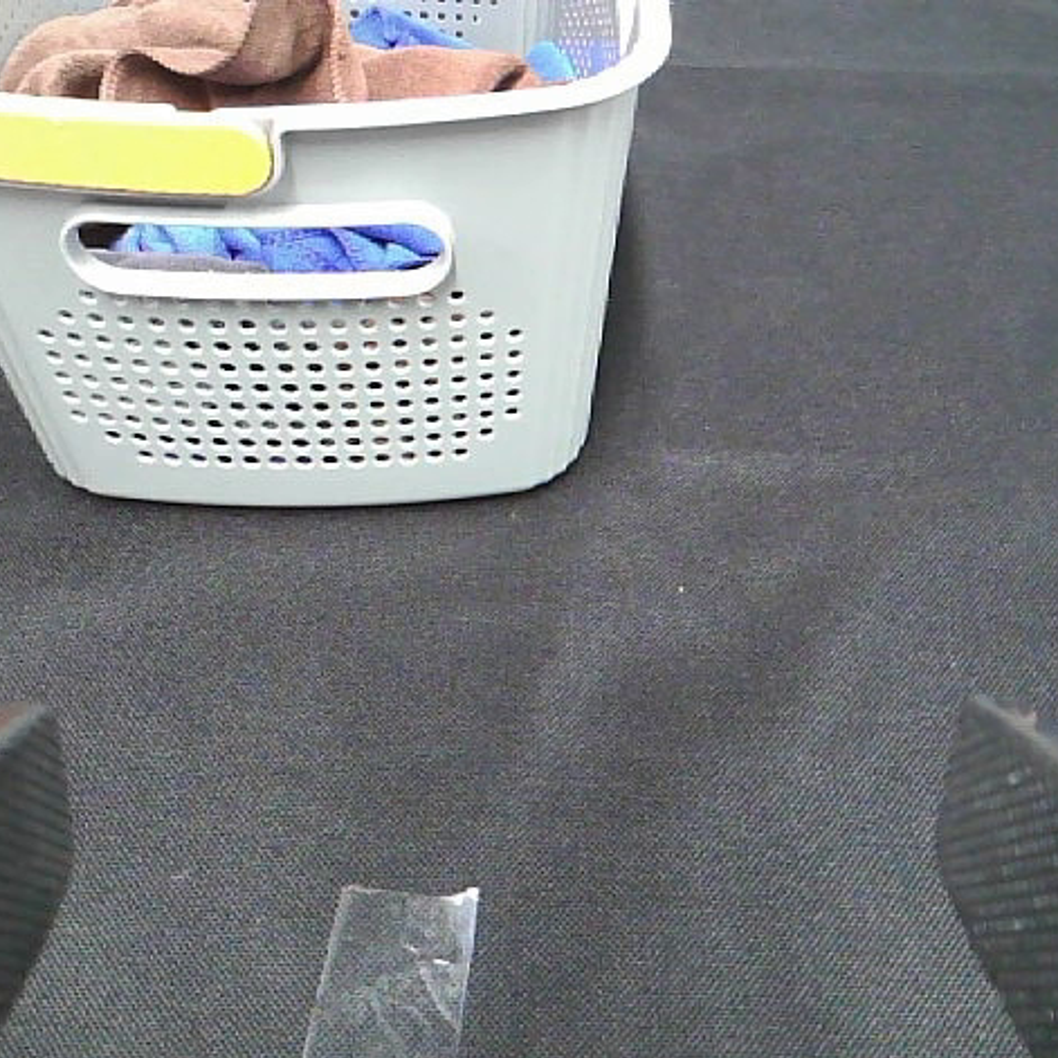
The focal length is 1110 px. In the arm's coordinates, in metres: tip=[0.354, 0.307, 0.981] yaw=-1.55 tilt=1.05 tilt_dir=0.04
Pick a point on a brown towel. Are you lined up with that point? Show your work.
Brown towel: pixel (221, 48)
Spot straight below the gripper: below the picture
Gap right in the picture ≈ -0.110 m
Gap up in the picture ≈ 0.346 m
Picture right, in the arm's axes = (cos(yaw), sin(yaw)) = (cos(-1.55), sin(-1.55)) = (0.021, -1.000)
Picture up, in the arm's axes = (-sin(yaw), cos(yaw)) = (1.000, 0.021)
Move = gap right * picture right + gap up * picture up = -0.110 * (0.021, -1.000) + 0.346 * (1.000, 0.021) = (0.344, 0.117) m
Target = tip + move = (0.354, 0.307) + (0.344, 0.117) = (0.698, 0.424) m
Length of the move = sqrt(0.344^2 + 0.117^2) = 0.363 m
Lined up (within 0.02 m)? 0.363 >= 0.02, so no
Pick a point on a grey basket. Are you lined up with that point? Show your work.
Grey basket: pixel (313, 358)
Spot straight below the gripper: below the picture
Gap right in the picture ≈ -0.069 m
Gap up in the picture ≈ 0.233 m
Picture right, in the arm's axes = (cos(yaw), sin(yaw)) = (cos(-1.55), sin(-1.55)) = (0.021, -1.000)
Picture up, in the arm's axes = (-sin(yaw), cos(yaw)) = (1.000, 0.021)
Move = gap right * picture right + gap up * picture up = -0.069 * (0.021, -1.000) + 0.233 * (1.000, 0.021) = (0.232, 0.074) m
Target = tip + move = (0.354, 0.307) + (0.232, 0.074) = (0.586, 0.381) m
Length of the move = sqrt(0.232^2 + 0.074^2) = 0.244 m
Lined up (within 0.02 m)? 0.244 >= 0.02, so no
